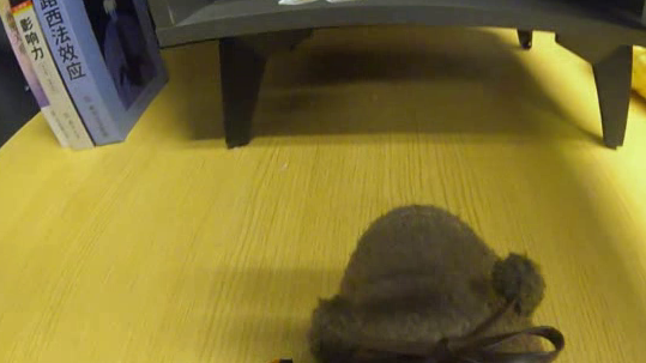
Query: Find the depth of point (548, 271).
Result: 189 millimeters
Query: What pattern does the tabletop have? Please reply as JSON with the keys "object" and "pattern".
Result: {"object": "tabletop", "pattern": "wood grain"}
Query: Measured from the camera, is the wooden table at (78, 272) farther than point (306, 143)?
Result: no
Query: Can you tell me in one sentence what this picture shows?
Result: A fuzzy brown object with a dark ribbon-like strip sits on a yellow wood-grain surface, with a dark stand on legs behind it and a few books with Chinese writing at the upper left.
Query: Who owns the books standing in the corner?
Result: I can't tell from the photo who owns them.
